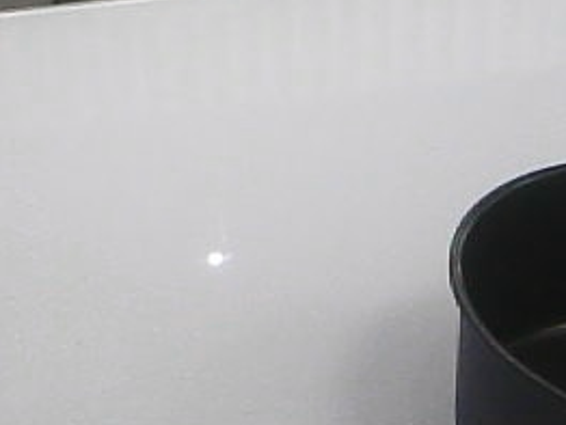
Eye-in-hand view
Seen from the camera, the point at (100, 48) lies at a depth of 0.79 metres.
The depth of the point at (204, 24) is 0.82 metres.
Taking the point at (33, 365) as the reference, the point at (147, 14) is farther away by 0.34 metres.
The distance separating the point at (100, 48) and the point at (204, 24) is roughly 0.09 metres.
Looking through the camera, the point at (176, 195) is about 0.62 metres away.
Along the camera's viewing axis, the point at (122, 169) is 0.65 metres out.
